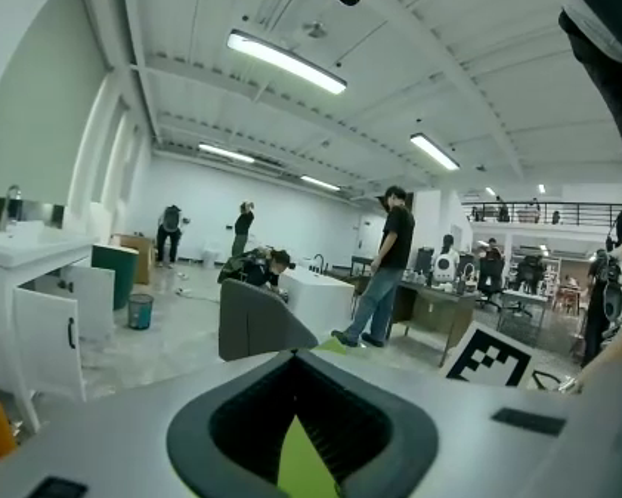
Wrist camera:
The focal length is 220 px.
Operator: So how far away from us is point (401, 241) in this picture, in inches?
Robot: About 81.0in.
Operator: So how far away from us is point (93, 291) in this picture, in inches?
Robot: About 36.0in.
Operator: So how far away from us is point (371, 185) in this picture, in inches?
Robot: About 188.7in.
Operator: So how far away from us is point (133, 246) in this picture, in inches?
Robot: About 98.4in.
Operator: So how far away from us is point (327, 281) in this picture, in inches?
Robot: About 109.5in.
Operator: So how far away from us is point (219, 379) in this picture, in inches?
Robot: About 2.8in.
